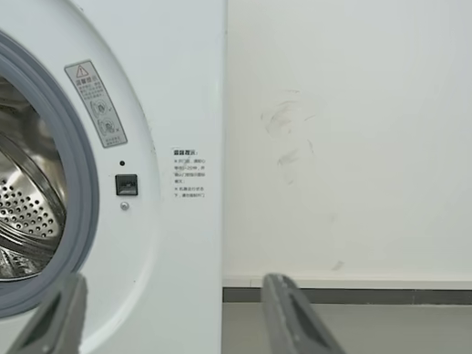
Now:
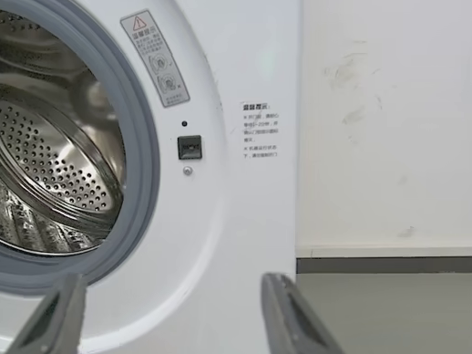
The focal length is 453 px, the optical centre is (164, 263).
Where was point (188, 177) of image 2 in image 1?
[125, 212]
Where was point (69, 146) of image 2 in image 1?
[18, 173]
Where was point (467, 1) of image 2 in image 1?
[388, 61]
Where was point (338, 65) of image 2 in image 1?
[275, 111]
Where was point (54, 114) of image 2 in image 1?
[3, 142]
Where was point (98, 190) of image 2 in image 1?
[46, 217]
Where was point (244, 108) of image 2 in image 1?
[175, 153]
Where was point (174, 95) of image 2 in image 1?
[113, 137]
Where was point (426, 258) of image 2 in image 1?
[354, 290]
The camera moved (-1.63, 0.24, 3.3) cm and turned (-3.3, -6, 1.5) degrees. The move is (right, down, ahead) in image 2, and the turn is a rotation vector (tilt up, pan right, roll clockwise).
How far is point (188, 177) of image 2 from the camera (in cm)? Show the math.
Same point in image 1: (125, 212)
Lens distortion: small
Corrected for the turn = (125, 212) rotated by (3.3, 6, -1.5) degrees = (171, 186)
Parallax in x = 171 - 188 = -17 px
Pixels from centre = 171 - 164 = 7 px
Depth = (focal length * move right - pixels from centre * move ahead) / parallax = (453 * (-1.63) - 7 * 3.3) / (-17) = (-738.39 - 23.1) / (-17) = -761.49 / (-17) = 44.8 cm
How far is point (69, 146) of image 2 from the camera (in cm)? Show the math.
Same point in image 1: (18, 173)
Lens distortion: small
Corrected for the turn = (18, 173) rotated by (3.3, 6, -1.5) degrees = (65, 152)
Parallax in y = 152 - 146 = 6 px, too small to triangulate
Estimated depth ~ 84.2 cm
